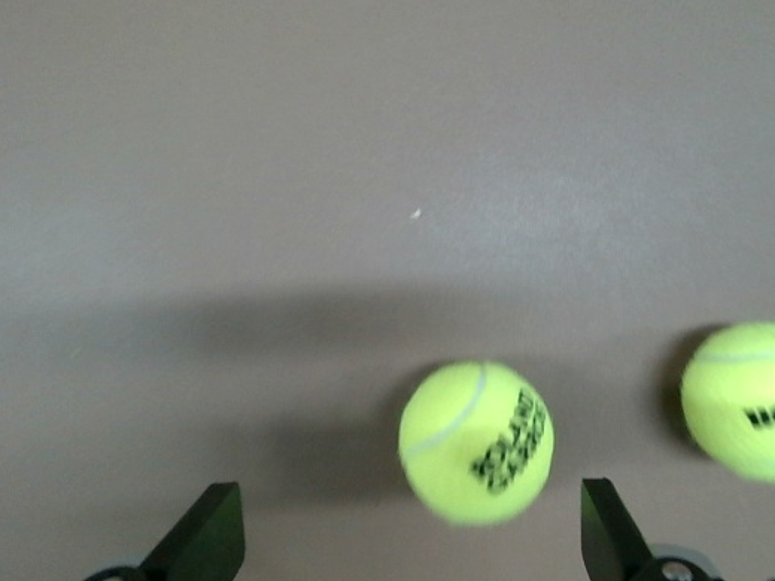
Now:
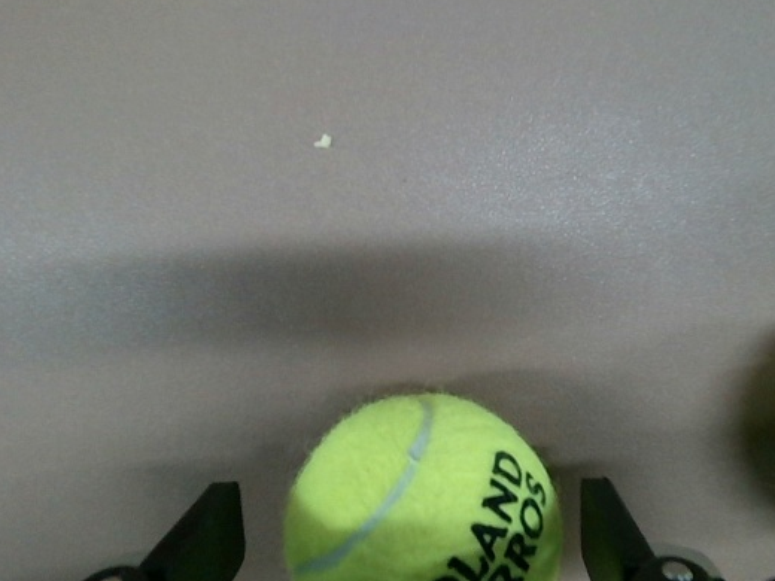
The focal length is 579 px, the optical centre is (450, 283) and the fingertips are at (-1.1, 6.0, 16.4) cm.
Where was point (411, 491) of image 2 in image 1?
[477, 407]
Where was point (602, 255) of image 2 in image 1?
[580, 287]
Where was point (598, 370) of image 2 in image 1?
[575, 356]
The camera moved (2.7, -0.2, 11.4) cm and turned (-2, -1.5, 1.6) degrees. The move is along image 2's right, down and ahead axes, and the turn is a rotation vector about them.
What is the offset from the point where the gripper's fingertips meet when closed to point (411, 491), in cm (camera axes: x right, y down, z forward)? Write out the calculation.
Match in image 1: (477, 407)
Lens distortion: small
With the camera's turn undone = (477, 407) rotated by (2, 1.5, -1.6) degrees = (495, 385)
Disparity in y = 385 - 491 = -106 px
Pixels from centre = 385 - 283 = 102 px
Depth = (focal length × move down - pixels from centre × move ahead) / disparity = (579 × (-0.2) - 102 × 11.4) / (-106) = (-115.8 - 1162.8) / (-106) = -1278.6 / (-106) = 12.1 cm
Right of the camera = (x - centre x) × depth / focal length = (411 - 450) × 12.1 / 579 = -0.8 cm
Down from the camera = (y - centre y) × depth / focal length = (491 - 283) × 12.1 / 579 = 4.3 cm
Offset = (right, down, depth) - fingertips = (-0.8, 4.3, 12.1) - (-1.1, 6.0, 16.4) = (0.3, -1.7, -4.3) cm
Between the fingers? no
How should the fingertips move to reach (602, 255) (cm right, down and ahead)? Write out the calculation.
Match in image 1: (580, 287)
Lens distortion: small
With the camera's turn undone = (580, 287) rotated by (2, 1.5, -1.6) degrees = (596, 263)
Disparity in y = 263 - 255 = 8 px, too small to triangulate
Depth by eye ≈ 16.8 cm
Right of the camera = (x - centre x) × depth / focal length = (602 - 450) × 16.8 / 579 = 4.4 cm
Down from the camera = (y - centre y) × depth / focal length = (255 - 283) × 16.8 / 579 = -0.8 cm
Offset = (right, down, depth) - fingertips = (4.4, -0.8, 16.8) - (-1.1, 6.0, 16.4) = (5.5, -6.8, 0.4) cm
Between the fingers? no
